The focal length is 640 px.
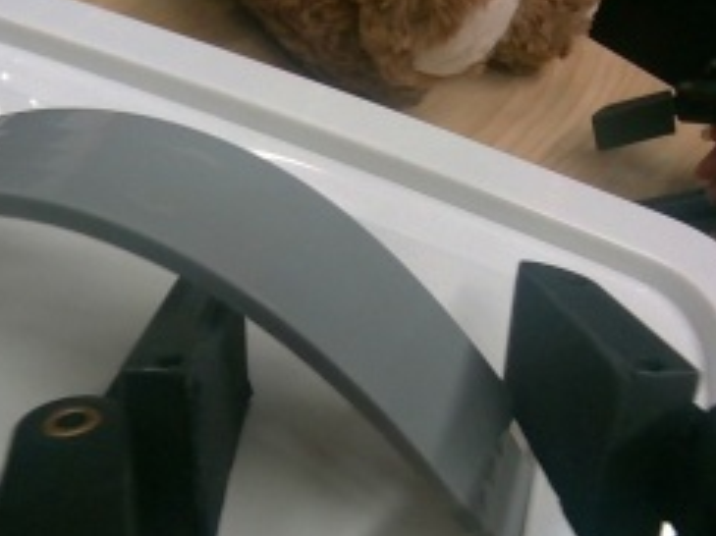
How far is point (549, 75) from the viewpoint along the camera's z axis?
42.4 cm

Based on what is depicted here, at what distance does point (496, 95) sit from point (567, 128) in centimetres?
4.6

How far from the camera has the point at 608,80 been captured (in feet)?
1.419

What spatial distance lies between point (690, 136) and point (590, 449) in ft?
1.295

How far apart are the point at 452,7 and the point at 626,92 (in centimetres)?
23.0

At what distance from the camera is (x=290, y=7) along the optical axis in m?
0.328

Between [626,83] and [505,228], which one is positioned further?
[626,83]

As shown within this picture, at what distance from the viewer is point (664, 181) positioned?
1.256 feet

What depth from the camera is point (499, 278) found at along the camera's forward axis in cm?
14.5

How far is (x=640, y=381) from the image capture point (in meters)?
0.072

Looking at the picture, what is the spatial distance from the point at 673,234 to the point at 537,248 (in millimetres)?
33

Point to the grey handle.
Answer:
(184, 216)

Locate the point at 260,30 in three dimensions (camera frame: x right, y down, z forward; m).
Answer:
(-0.059, -0.142, 0.386)

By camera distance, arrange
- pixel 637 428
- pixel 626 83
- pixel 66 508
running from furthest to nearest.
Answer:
pixel 626 83 → pixel 637 428 → pixel 66 508

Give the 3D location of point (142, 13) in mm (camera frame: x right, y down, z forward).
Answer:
(-128, -151, 378)

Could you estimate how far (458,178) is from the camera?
5.94 inches

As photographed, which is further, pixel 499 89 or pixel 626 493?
pixel 499 89

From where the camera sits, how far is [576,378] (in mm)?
82
